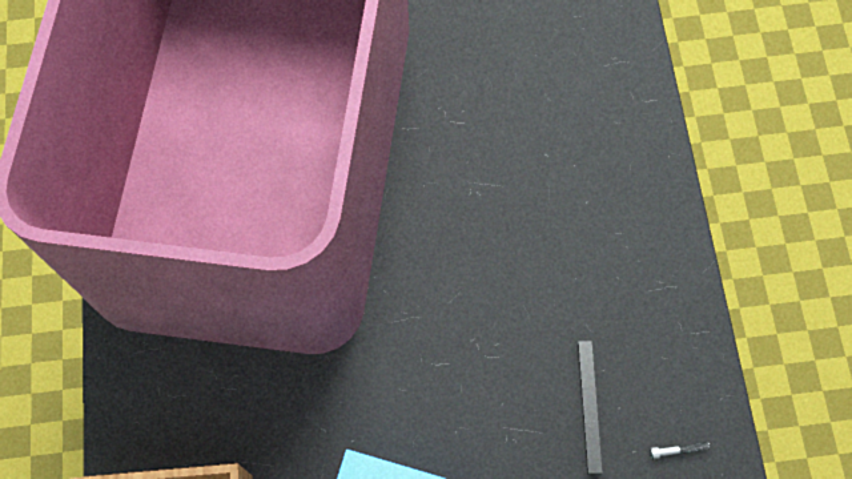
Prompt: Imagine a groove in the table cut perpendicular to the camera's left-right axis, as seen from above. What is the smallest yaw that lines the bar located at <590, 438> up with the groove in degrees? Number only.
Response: 1

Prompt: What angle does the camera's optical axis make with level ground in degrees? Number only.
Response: 70

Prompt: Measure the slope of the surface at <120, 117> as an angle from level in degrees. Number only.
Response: 90

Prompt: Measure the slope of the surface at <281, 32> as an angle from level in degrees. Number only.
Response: 0

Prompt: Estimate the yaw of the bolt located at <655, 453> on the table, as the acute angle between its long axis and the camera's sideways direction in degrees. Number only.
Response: 8

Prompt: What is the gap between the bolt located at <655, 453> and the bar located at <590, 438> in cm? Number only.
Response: 3.9

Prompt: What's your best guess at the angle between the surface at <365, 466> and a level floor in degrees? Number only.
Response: 0

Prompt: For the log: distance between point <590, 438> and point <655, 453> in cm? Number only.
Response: 5.1

